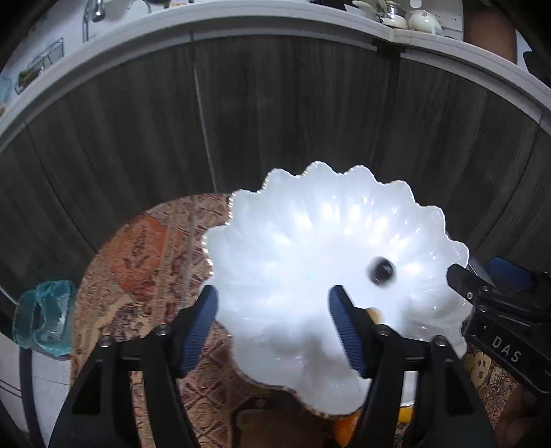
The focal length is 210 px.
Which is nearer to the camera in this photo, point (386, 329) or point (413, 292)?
point (386, 329)

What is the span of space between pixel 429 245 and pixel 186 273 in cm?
30.1

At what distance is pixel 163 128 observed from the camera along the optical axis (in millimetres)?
324

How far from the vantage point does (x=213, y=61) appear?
267 mm

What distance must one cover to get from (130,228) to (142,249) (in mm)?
62

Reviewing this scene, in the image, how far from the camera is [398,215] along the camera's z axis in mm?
245

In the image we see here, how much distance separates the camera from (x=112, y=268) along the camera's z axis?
0.235 metres

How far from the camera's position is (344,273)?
23.3cm

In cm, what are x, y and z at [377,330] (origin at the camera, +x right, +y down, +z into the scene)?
(4.4, 4.0, 7.5)

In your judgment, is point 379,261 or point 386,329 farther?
point 379,261

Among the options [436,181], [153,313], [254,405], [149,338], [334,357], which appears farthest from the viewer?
[436,181]

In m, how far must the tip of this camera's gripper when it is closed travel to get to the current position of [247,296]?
0.075

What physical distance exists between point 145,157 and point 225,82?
0.694ft

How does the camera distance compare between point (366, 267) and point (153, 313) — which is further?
point (366, 267)

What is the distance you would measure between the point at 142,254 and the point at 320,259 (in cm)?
23.9

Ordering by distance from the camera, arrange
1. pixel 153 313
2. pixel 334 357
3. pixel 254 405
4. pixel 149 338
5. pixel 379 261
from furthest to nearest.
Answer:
1. pixel 379 261
2. pixel 153 313
3. pixel 334 357
4. pixel 254 405
5. pixel 149 338

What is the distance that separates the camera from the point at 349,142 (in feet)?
1.597

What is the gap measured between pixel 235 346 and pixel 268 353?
3.6cm

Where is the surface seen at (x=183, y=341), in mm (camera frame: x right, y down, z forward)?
(-35, 42, 70)

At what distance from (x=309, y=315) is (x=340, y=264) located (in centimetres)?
7.5

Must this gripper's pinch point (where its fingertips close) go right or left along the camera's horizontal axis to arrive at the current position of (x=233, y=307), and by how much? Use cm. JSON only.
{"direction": "left", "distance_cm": 3.4}

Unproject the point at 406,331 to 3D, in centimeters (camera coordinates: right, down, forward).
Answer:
(14.0, 10.2, 17.4)

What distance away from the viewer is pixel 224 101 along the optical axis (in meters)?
0.332

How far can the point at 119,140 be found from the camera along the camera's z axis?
0.299 m

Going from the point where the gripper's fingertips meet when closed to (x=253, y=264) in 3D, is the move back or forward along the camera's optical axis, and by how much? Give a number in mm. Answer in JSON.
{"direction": "forward", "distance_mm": 93}

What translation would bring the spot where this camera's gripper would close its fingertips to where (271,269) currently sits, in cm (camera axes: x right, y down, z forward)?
(-0.2, 0.4, 10.2)

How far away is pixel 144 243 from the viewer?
0.268 metres
